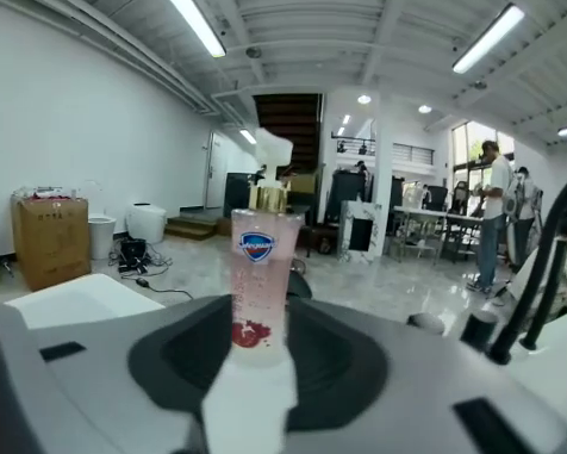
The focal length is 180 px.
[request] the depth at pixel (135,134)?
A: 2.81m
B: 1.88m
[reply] B
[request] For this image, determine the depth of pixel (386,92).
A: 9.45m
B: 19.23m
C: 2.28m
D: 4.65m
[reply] C
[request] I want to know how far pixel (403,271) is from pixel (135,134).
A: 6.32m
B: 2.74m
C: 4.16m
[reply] C
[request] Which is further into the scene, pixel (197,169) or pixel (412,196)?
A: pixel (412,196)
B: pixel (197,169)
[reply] B
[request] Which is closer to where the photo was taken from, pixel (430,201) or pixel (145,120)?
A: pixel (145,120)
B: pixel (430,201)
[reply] A
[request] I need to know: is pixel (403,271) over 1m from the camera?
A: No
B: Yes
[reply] B
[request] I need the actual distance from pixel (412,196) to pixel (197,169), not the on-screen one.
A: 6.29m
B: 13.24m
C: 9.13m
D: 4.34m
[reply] D
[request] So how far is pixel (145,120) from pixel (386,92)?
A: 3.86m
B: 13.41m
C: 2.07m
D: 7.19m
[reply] A
